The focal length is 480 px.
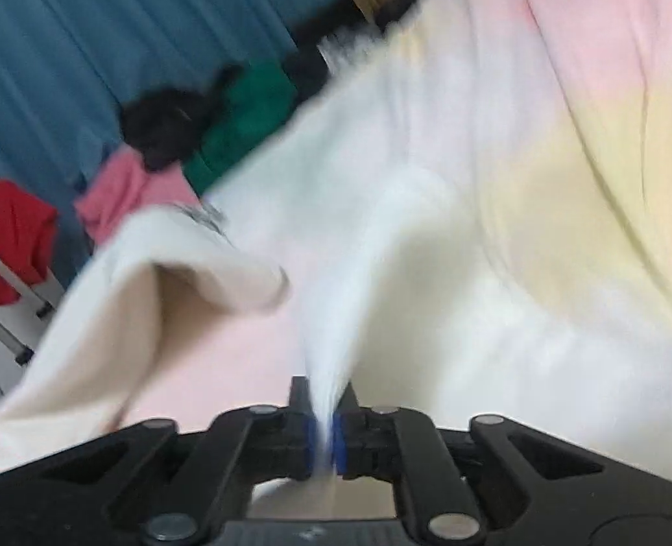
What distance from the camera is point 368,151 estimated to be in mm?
313

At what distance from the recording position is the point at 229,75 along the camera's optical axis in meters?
1.08

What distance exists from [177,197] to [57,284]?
483mm

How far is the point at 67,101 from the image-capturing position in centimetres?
120.6

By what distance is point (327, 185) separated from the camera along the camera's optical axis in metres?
0.32

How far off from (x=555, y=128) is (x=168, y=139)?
1.04 m

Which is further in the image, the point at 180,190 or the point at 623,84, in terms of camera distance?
the point at 180,190

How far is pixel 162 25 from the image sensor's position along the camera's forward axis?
1244 millimetres

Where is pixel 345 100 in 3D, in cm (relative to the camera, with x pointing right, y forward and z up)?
(0.9, 39.1, 14.7)

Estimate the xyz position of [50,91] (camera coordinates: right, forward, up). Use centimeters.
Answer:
(-83.8, 117.3, 54.3)

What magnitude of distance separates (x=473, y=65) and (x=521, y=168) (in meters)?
0.13

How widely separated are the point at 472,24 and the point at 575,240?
0.866 ft

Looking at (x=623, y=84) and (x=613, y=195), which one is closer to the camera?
(x=613, y=195)

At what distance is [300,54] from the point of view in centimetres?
100.7

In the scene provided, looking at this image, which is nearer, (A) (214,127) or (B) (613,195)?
(B) (613,195)

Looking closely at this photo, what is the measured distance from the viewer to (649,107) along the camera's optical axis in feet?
0.64

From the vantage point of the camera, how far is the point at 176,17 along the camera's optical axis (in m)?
1.25

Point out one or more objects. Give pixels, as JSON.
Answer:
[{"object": "cream garment", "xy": [151, 287]}]
